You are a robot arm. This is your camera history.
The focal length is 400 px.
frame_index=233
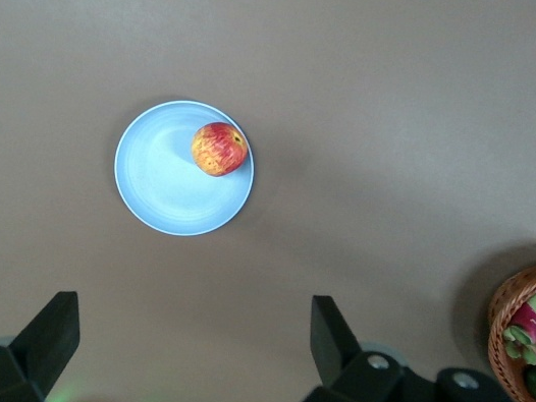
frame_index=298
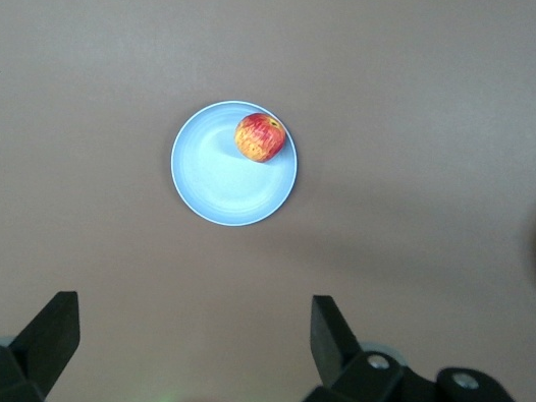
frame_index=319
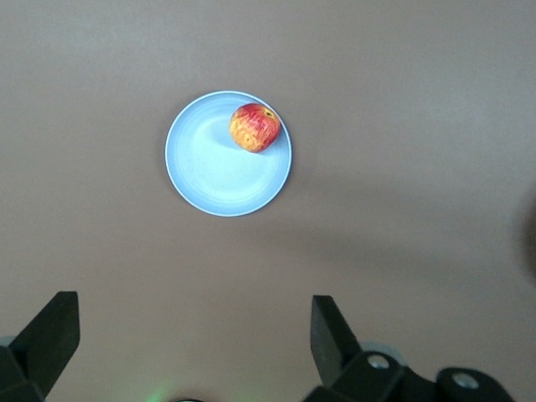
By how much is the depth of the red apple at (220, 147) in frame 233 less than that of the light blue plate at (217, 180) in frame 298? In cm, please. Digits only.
14.0
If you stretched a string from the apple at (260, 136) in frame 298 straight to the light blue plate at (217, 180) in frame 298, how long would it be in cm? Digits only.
12.4
